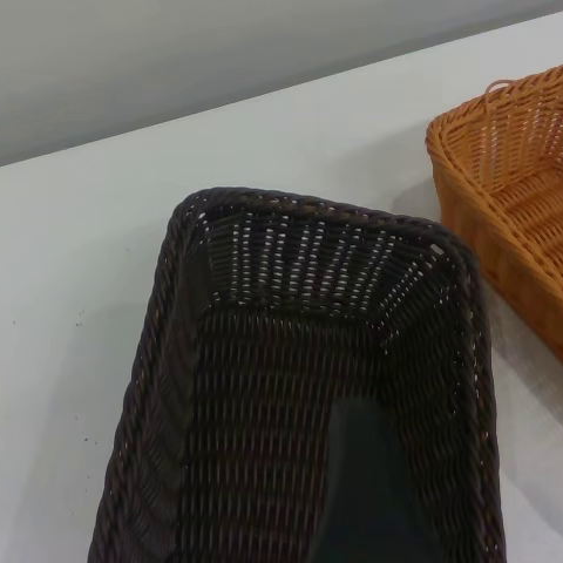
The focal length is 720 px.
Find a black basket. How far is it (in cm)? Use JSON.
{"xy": [299, 352], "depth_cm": 52.0}
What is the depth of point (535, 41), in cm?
79.3
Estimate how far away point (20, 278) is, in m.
0.563
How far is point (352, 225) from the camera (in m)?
0.487
